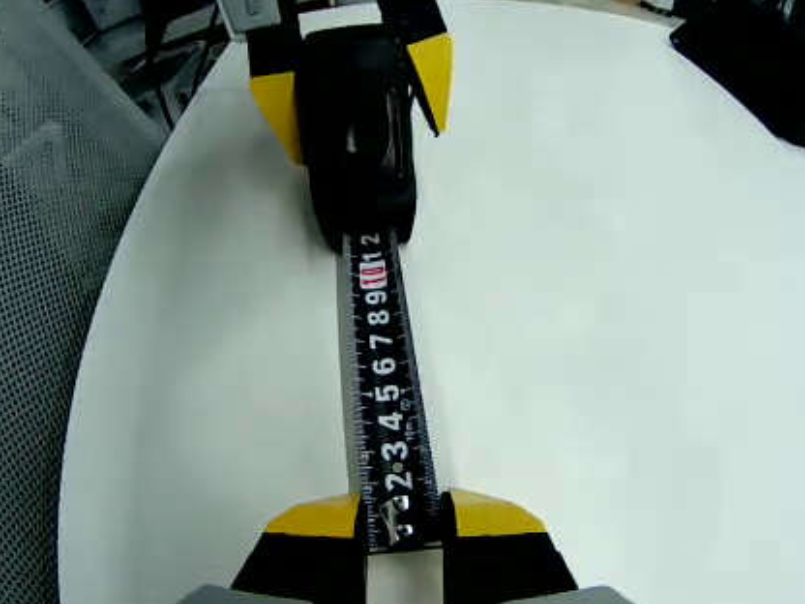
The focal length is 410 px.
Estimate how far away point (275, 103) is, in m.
0.160
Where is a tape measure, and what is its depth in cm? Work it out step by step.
Position in the image: (387, 407)
Endpoints: (353, 397), (418, 387)
Size in the image = √((418 − 353)² + (397 − 387)²) = 66 px
True size ≈ 2.2 cm
Depth = focal length × true size ÷ size in the image = 410 × 2.2 ÷ 66 = 13.7 cm
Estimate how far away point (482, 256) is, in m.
0.181
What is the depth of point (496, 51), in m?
0.315
